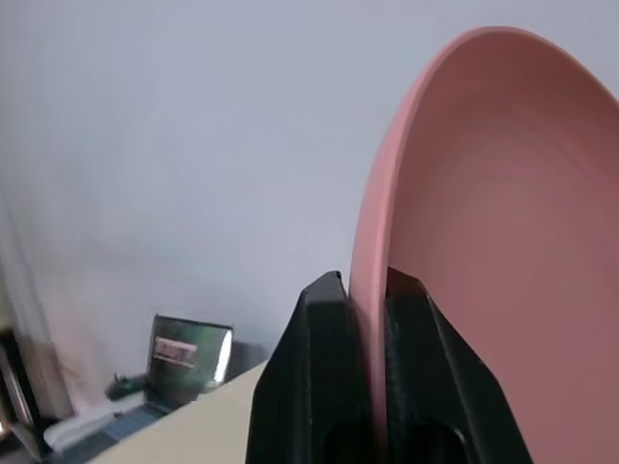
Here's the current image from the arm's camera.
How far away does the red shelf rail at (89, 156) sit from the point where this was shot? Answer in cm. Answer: no red shelf rail visible
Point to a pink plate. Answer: (538, 319)
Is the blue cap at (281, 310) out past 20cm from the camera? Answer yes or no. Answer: no blue cap in view
